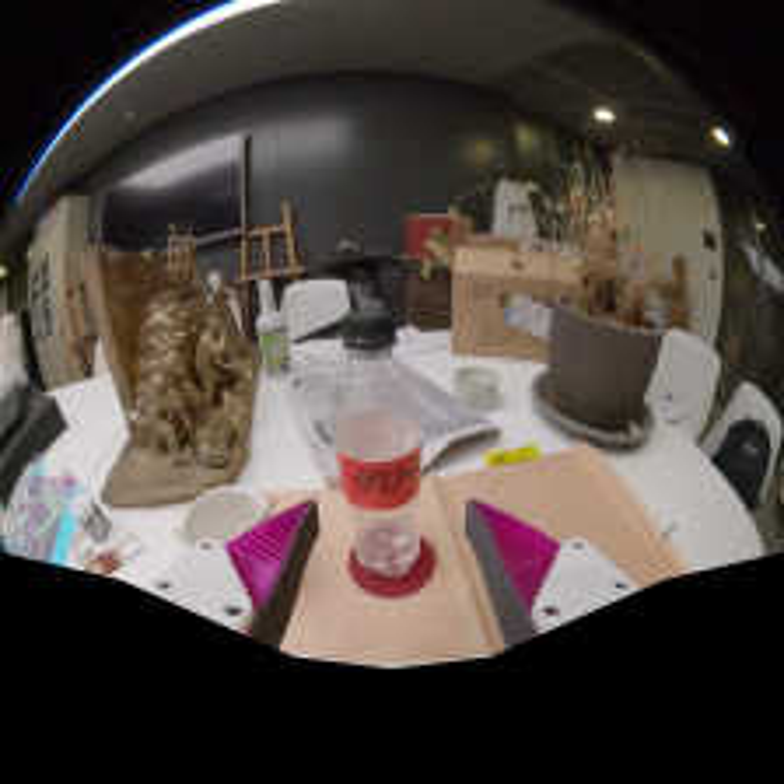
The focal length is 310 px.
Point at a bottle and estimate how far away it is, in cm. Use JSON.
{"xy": [376, 432], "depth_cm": 17.7}
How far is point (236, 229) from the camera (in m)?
1.742
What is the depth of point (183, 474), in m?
0.339
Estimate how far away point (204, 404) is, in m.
0.426
